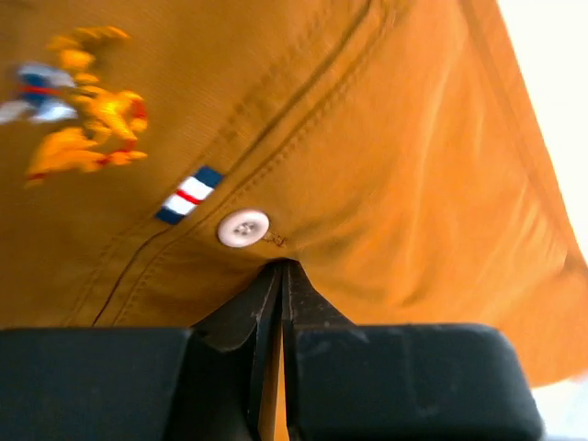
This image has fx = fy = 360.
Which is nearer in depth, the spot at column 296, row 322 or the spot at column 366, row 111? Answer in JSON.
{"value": "spot at column 296, row 322"}
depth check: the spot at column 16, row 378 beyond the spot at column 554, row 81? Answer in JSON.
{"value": false}
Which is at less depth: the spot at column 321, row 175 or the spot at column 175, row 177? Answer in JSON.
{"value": "spot at column 175, row 177"}
